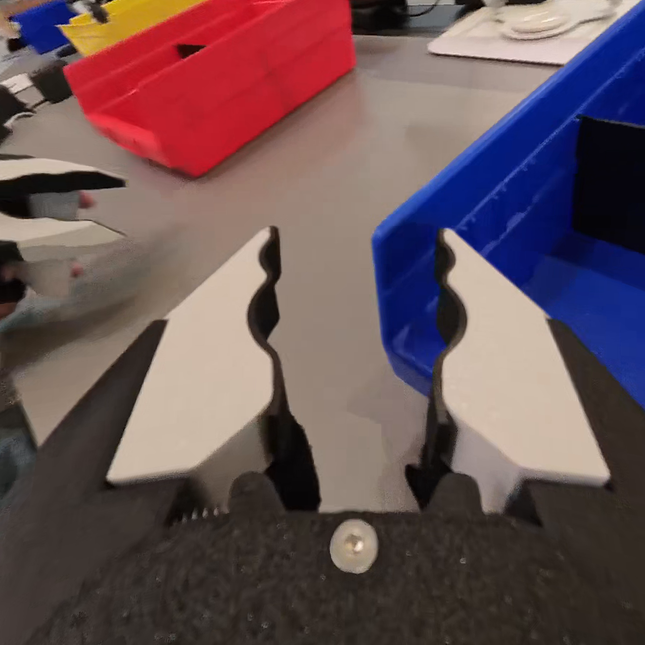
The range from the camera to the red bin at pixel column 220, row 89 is 382mm.
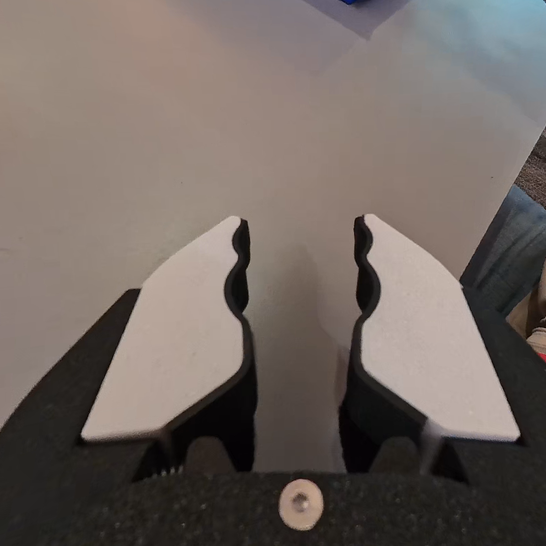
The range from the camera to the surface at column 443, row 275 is 93mm.
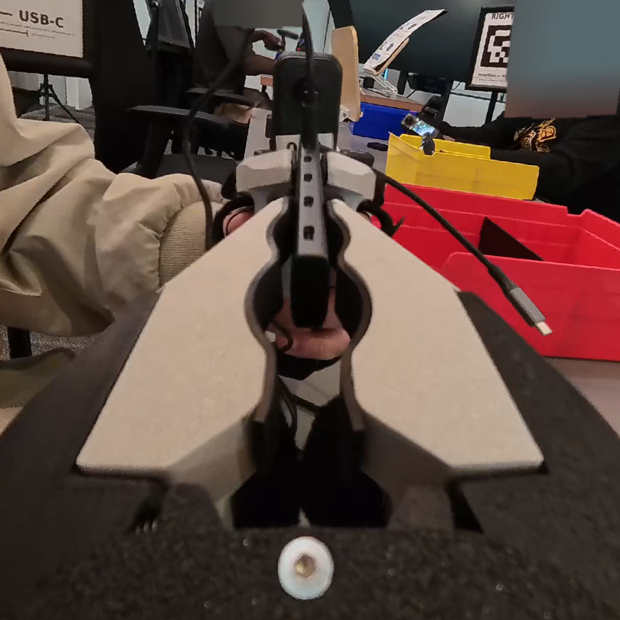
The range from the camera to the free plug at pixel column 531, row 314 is 306mm.
